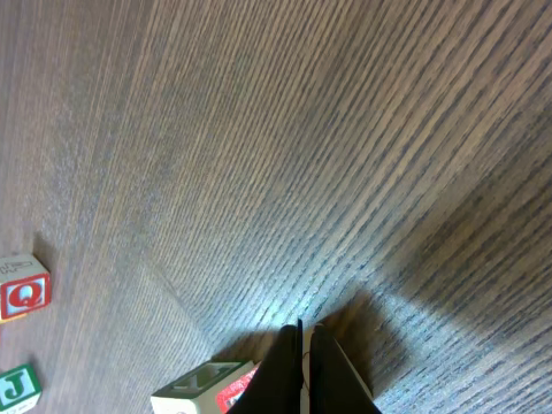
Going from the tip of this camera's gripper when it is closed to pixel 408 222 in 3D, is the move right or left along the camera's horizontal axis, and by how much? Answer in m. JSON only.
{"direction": "right", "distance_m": 0.029}

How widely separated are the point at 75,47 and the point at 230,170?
0.13 metres

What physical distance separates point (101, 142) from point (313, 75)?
5.20 inches

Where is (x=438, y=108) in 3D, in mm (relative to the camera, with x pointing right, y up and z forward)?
(41, 25, 91)

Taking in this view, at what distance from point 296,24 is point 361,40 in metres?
0.02

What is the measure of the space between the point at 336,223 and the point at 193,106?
2.99 inches

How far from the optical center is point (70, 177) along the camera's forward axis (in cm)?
22.8

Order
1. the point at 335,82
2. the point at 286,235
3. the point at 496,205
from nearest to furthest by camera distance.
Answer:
1. the point at 496,205
2. the point at 335,82
3. the point at 286,235

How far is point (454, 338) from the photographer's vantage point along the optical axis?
9.7 cm

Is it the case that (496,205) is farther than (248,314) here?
No

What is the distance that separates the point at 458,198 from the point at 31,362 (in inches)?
14.64

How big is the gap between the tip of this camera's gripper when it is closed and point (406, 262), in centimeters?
3.6

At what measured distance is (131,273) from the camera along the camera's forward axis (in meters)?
0.20

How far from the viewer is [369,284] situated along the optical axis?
0.366 ft

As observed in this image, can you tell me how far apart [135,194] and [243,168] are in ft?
0.25

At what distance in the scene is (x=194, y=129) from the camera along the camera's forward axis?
151 mm

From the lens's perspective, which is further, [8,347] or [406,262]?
[8,347]

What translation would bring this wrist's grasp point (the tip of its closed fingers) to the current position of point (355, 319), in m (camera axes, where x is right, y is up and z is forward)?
(0.018, -0.001, 0.022)

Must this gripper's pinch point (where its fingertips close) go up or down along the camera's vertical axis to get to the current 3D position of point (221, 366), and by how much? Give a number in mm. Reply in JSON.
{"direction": "down", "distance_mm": 30}

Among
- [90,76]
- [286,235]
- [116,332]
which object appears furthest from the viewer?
[116,332]

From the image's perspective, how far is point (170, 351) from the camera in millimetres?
188

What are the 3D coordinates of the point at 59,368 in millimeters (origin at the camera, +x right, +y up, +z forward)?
(-162, -121, 291)

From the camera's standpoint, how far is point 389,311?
10.9cm

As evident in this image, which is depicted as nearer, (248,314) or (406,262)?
(406,262)

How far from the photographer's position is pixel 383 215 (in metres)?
0.10

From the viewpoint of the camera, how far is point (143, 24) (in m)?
0.16

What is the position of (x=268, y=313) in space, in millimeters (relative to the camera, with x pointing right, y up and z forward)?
(-2, -40, 141)
